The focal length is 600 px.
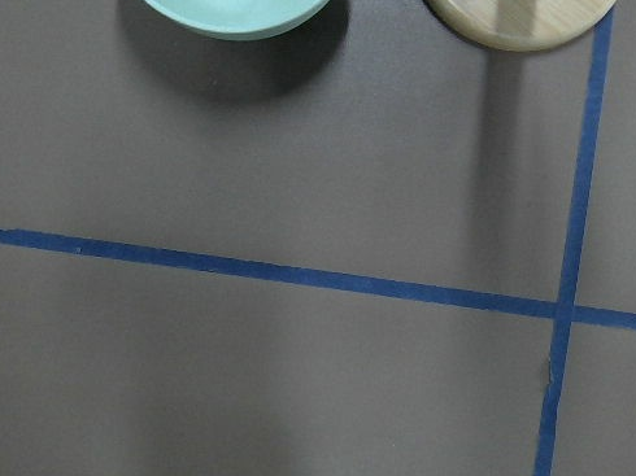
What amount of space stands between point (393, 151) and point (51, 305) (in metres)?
0.221

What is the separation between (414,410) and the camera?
35.2 cm

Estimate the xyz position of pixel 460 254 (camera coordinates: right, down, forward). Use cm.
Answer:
(8.5, 1.0, 35.4)

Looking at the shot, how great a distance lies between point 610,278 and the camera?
0.354 m

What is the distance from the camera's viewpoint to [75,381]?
353 millimetres

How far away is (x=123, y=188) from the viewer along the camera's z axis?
0.356 metres

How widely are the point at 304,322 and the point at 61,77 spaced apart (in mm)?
203

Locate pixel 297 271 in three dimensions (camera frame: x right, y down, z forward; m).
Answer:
(-0.012, 0.020, 0.354)

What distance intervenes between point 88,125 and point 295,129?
0.398ft

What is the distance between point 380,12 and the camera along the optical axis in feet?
1.175

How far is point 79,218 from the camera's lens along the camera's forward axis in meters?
0.355

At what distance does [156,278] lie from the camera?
1.163ft

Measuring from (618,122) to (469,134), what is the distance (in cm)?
9.0

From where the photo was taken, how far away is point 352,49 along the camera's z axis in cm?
35.8

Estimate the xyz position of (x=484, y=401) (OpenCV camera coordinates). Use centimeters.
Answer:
(9.9, 9.7, 35.2)

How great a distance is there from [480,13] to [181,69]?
179 millimetres

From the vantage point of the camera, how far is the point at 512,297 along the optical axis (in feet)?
1.159

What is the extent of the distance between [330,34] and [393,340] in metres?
0.186
